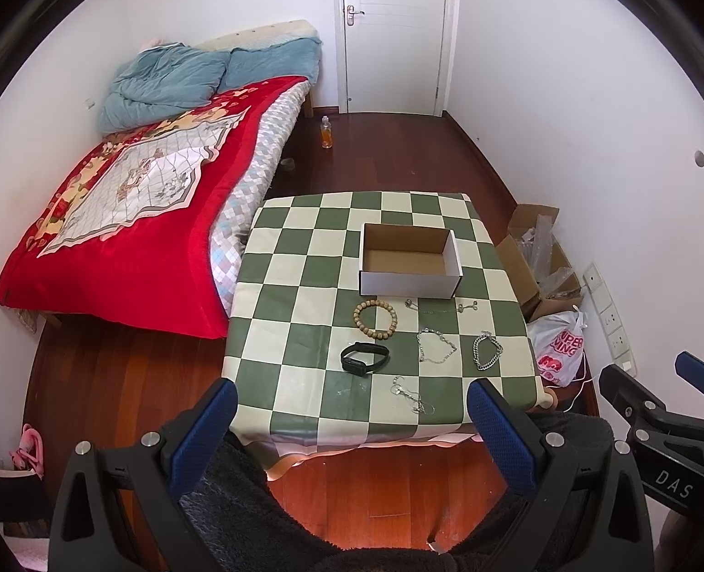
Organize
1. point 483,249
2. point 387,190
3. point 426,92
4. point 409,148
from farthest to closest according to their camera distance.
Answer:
point 426,92
point 409,148
point 387,190
point 483,249

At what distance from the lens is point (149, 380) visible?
0.810 m

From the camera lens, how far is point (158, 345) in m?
0.897

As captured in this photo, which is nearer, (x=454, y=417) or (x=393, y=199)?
(x=454, y=417)

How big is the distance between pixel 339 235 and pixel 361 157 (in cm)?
124.9

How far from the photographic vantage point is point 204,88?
4.278 feet

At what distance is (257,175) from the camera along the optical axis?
0.775m

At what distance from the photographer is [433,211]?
0.652 m

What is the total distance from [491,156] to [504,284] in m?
1.368

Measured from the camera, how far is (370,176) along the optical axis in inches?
59.11

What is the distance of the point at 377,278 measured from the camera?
0.469 meters

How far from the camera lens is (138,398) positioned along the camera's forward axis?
0.764m

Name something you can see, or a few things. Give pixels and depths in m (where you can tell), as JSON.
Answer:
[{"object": "black wristband", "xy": [365, 358], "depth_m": 0.441}, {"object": "thin chain", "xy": [460, 307]}, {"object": "red quilt", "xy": [154, 266], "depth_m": 0.552}, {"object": "fine chain", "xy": [412, 396]}, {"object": "wooden bead bracelet", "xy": [375, 319]}, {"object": "bottle", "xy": [326, 132], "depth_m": 1.631}]

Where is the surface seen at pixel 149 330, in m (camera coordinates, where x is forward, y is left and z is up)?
(0.932, 0.842, -0.177)

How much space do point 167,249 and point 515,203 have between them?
1.539 metres

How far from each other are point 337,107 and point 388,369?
238.5 centimetres

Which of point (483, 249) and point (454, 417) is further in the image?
point (483, 249)

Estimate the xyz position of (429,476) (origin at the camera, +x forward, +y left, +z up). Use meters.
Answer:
(0.651, -0.226, -0.549)
